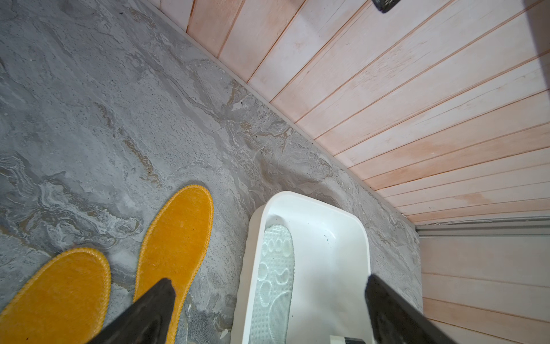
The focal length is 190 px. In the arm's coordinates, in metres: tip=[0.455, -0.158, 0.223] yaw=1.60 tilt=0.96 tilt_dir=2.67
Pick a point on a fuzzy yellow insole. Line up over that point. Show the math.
Fuzzy yellow insole: pixel (174, 245)
Where the gripper would land: (183, 261)
Offset right in the image: about -0.013 m
Offset up in the image: about 0.019 m
Image right, in the arm's axes = (cos(yaw), sin(yaw)) = (cos(1.60), sin(1.60)) = (-0.029, 1.000)
Image up, in the arm's axes = (-sin(yaw), cos(yaw)) = (-1.000, -0.029)
Move = offset right * image right + offset up * image up = -0.013 * (-0.029, 1.000) + 0.019 * (-1.000, -0.029) = (-0.019, -0.014) m
Goal = tip + move = (0.455, -0.158) + (-0.019, -0.014) = (0.436, -0.172) m
Length of the move = sqrt((-0.019)^2 + (-0.014)^2) = 0.024 m
Already lined up (within 0.02 m)? 0.024 >= 0.02, so no
